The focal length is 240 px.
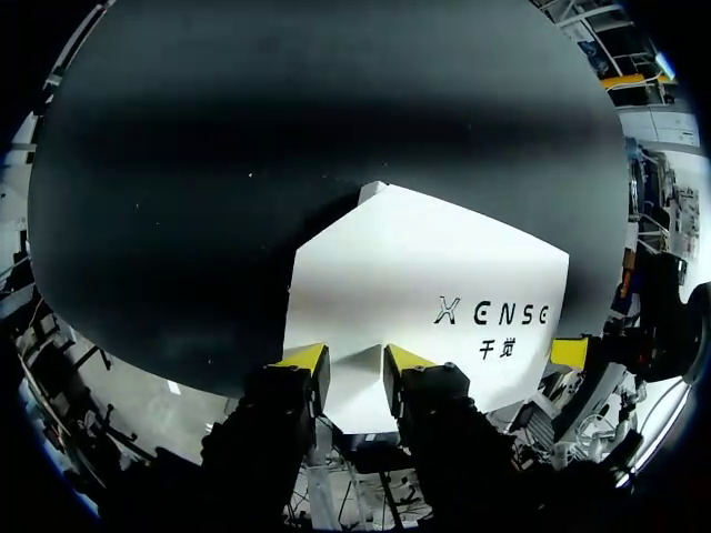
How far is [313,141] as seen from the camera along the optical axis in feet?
0.443

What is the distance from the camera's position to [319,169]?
140mm

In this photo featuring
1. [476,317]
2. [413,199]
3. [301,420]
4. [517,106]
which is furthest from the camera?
[517,106]

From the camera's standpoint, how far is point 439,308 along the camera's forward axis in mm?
126

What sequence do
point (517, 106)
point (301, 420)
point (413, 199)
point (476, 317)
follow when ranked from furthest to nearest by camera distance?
point (517, 106) > point (476, 317) > point (413, 199) > point (301, 420)

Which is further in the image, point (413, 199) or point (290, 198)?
point (290, 198)

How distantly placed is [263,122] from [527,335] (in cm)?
25.0

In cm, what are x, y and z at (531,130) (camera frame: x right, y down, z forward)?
(17.9, -13.4, 16.3)

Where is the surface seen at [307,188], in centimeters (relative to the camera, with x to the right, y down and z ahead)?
(-3.2, -4.6, 14.1)

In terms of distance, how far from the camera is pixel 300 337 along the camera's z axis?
10.8 centimetres

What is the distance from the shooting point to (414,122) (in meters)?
0.144

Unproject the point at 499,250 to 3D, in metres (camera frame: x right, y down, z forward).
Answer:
(0.090, -0.007, 0.129)

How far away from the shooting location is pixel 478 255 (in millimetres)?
127

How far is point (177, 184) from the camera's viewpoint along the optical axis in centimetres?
12.1

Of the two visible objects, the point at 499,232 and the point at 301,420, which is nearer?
the point at 301,420

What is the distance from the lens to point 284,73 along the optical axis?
0.119m

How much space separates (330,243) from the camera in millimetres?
104

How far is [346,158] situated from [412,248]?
7.4 centimetres

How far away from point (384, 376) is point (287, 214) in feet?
0.370

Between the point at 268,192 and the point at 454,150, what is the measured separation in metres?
0.138

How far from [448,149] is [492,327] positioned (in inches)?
5.20

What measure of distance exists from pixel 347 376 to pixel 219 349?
107 millimetres

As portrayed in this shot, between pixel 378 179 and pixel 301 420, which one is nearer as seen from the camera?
pixel 301 420
